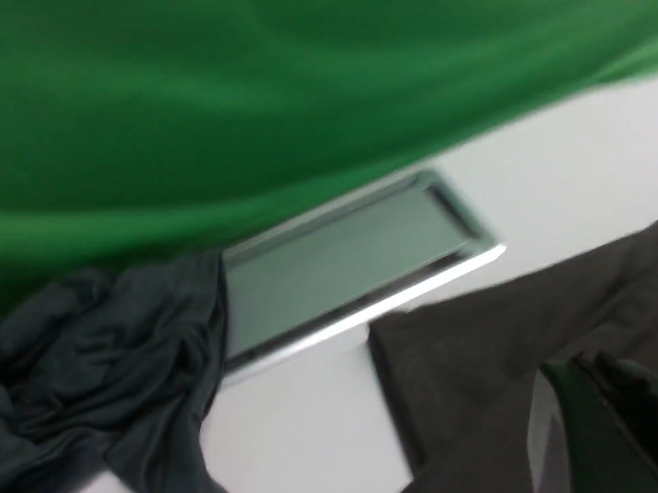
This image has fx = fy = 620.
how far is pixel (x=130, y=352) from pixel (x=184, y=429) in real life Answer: roughly 2.5 in
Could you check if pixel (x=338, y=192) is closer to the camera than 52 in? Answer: yep
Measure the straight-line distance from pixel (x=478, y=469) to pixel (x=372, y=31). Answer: roughly 12.4 in
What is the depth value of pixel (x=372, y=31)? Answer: roughly 18.2 in
